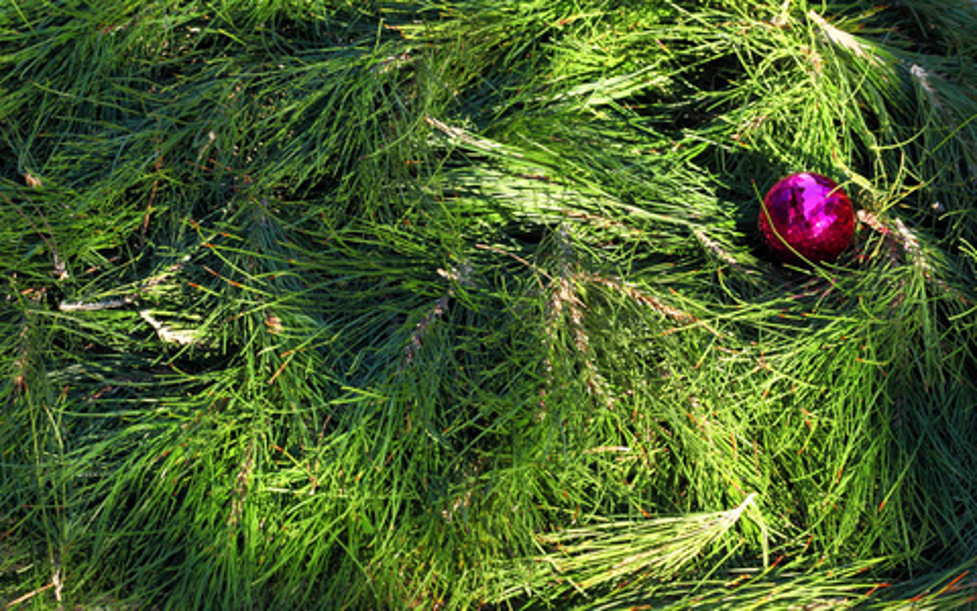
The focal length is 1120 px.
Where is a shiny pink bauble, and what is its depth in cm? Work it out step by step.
Pixel: (807, 218)
Opposite edges: (760, 214), (853, 223)
Size in pixels = √((853 - 760)² + (223 - 214)²) = 93 px
Physical size ≈ 6.0 cm
Depth = focal length · physical size / size in pixels = 1120 · 6.0 / 93 = 72.3 cm
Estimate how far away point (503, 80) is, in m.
0.79
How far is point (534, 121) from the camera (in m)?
0.75
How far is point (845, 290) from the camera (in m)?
0.72
